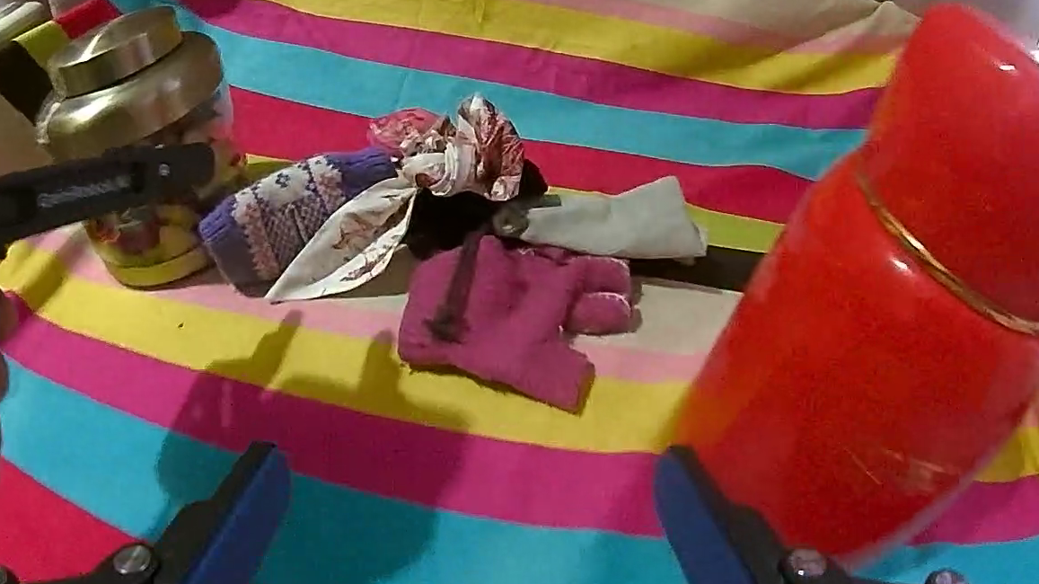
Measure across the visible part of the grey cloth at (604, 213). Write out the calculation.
Physical size ≈ 9.6 cm
Edge pixels: (533, 209), (694, 220)
Size in pixels = √((694 - 533)² + (220 - 209)²) = 161 px
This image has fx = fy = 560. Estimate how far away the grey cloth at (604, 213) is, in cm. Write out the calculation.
Depth = focal length · physical size / size in pixels = 560 · 9.6 / 161 = 33.4 cm
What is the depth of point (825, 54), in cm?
41.4
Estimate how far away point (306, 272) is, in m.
0.33
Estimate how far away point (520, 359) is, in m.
0.28
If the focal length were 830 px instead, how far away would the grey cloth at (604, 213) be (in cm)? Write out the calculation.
Depth = focal length · physical size / size in pixels = 830 · 9.6 / 161 = 49.5 cm
